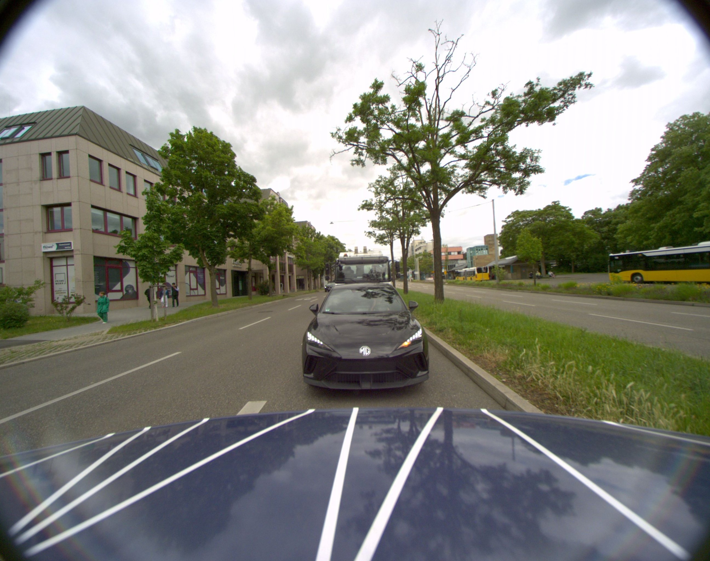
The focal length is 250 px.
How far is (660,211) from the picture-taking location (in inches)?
955

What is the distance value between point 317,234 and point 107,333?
42258 mm

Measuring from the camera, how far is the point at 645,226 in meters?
24.3

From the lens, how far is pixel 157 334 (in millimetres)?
9090

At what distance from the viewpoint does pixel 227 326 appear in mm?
10575

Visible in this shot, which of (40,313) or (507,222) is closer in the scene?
(40,313)

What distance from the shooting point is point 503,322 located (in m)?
6.45

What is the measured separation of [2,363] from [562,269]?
83337 mm

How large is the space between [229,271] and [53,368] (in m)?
26.5

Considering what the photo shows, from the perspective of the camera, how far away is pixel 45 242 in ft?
51.5

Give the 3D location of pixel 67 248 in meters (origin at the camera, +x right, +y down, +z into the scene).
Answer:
(-17.90, -2.12, 15.43)

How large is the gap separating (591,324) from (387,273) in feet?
23.0

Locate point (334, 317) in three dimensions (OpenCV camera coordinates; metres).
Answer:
(-0.49, 0.76, 5.46)

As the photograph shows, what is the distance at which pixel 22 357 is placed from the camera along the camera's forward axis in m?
6.71

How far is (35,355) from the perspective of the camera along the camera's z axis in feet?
22.5

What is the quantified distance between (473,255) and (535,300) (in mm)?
55762

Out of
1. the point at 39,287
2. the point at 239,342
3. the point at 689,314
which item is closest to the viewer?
the point at 239,342

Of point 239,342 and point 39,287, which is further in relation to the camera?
point 39,287

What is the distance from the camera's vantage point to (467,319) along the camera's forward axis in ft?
23.7

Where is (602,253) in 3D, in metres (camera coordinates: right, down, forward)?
(50.92, -6.20, 51.57)

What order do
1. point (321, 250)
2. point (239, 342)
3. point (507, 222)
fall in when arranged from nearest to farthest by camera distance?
point (239, 342)
point (321, 250)
point (507, 222)

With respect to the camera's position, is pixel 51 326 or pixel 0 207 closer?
pixel 51 326

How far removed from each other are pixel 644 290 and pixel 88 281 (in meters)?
32.6
